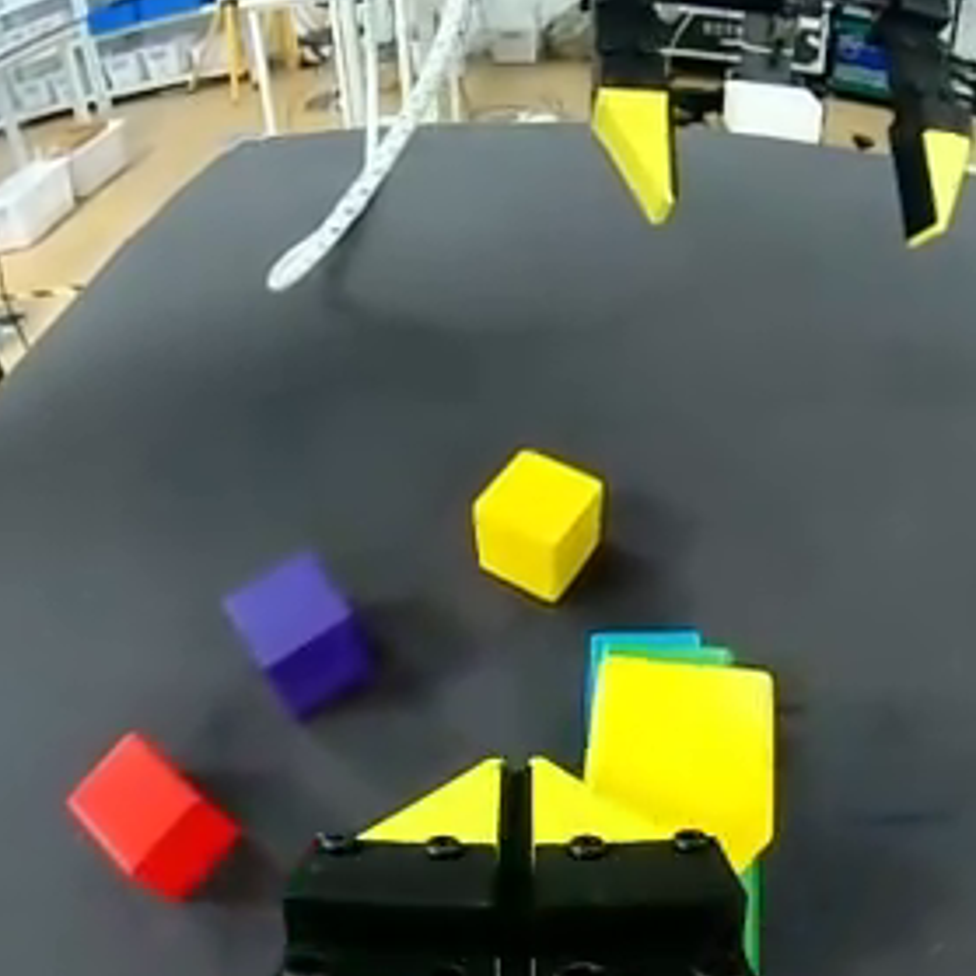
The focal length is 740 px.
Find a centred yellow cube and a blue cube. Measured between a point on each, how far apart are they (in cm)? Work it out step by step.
Centred yellow cube: at (540, 505), depth ≈ 22.6 cm
Blue cube: at (292, 613), depth ≈ 19.8 cm
Difference in the image plane ≈ 7.6 cm
Depth difference = 22.6 - 19.8 = 2.8 cm
Straight-line distance = √(difference in the image plane² + depth difference²) = √(7.6² + 2.8²) = 8.1 cm
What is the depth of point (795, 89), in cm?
208.6
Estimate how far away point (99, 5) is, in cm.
318.6
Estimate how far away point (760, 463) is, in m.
0.28
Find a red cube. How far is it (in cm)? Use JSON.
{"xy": [159, 830], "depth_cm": 15.2}
